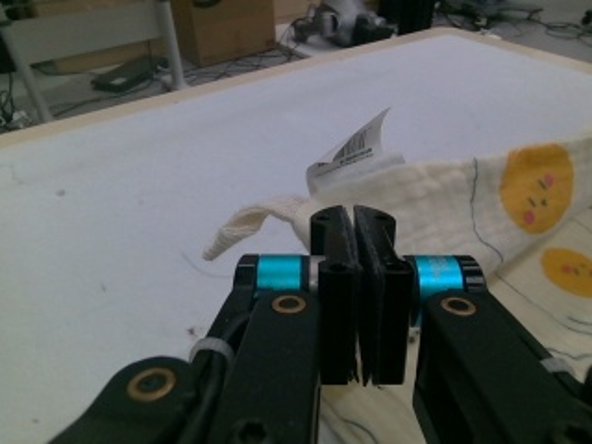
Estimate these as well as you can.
Prompt: What is the depth value of point (572,246)? [cm] A rough figure will do. Just the number.
Response: 22

Prompt: Say which is more distant from the camera: point (187,343) or point (47,28).
Response: point (47,28)

Prompt: What is the direct line distance between point (572,246) and point (47,28)? [cm] A rough figure will do. Just the number.
Response: 185

